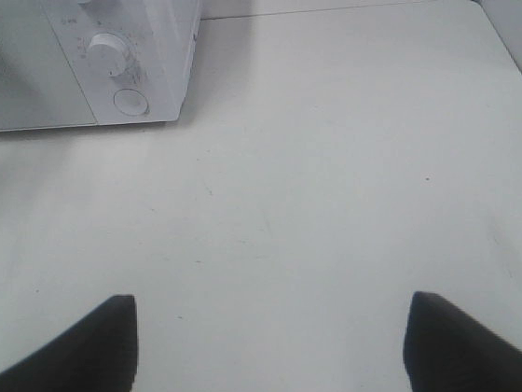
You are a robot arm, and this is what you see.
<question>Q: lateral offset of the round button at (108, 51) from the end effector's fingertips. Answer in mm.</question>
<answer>144 millimetres to the left</answer>
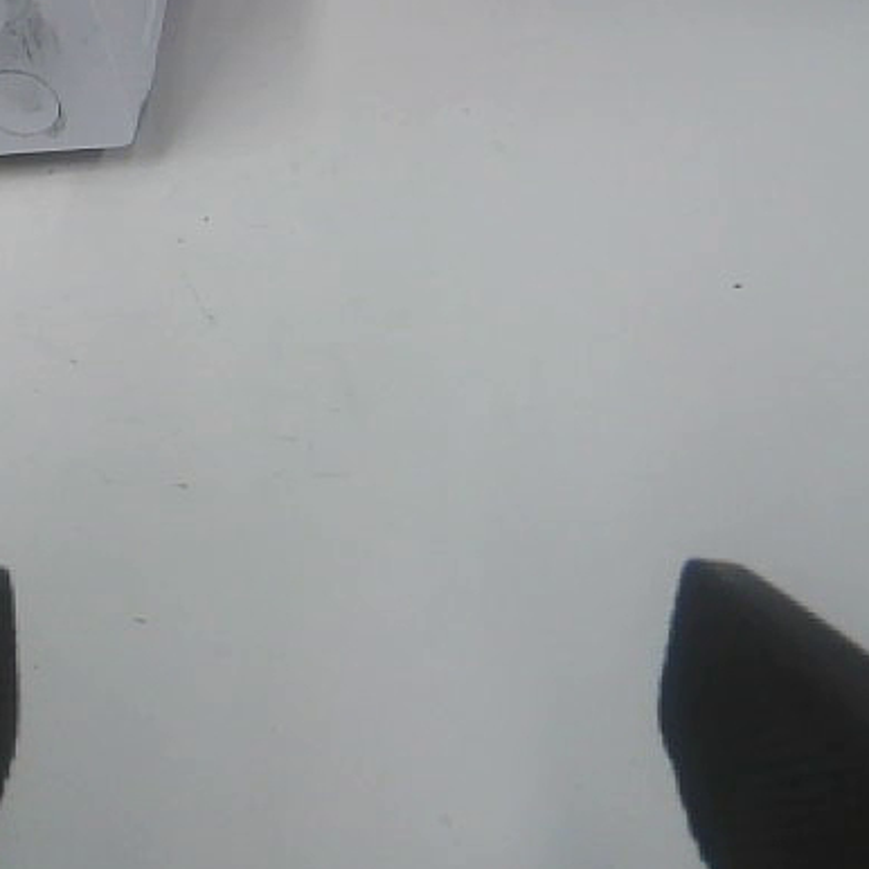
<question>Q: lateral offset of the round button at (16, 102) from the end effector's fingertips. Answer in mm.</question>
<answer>135 millimetres to the left</answer>
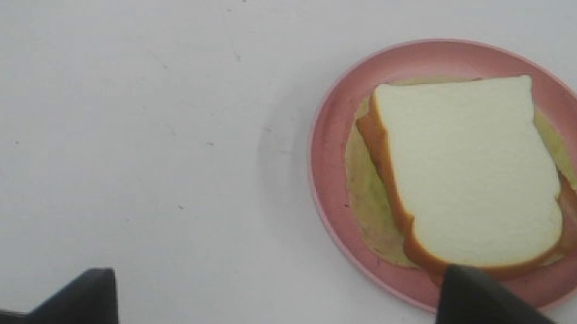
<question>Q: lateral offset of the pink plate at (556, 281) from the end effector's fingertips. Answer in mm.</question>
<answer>175 millimetres to the right</answer>
